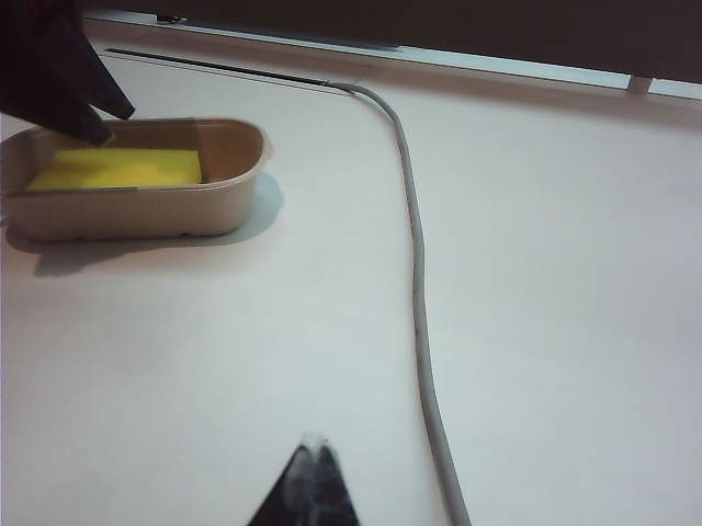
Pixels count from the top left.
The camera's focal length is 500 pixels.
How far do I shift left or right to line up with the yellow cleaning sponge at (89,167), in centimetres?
19.3 cm left.

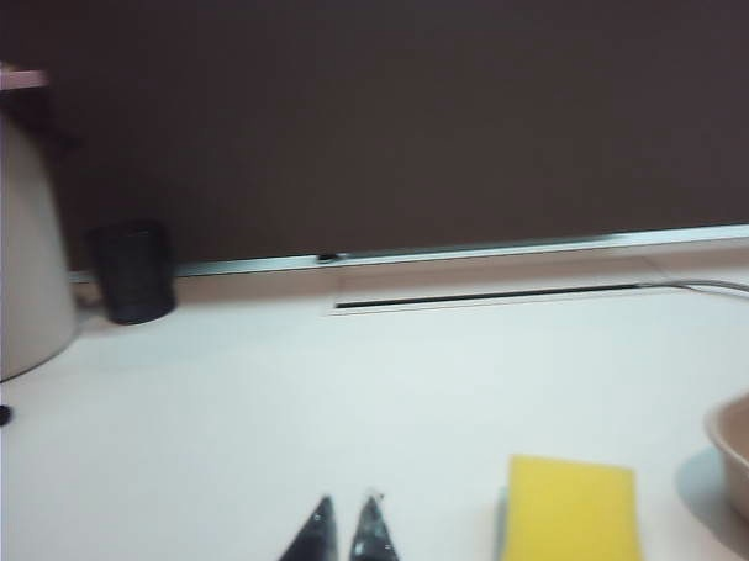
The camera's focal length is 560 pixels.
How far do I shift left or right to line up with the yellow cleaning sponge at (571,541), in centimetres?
8.8 cm right.

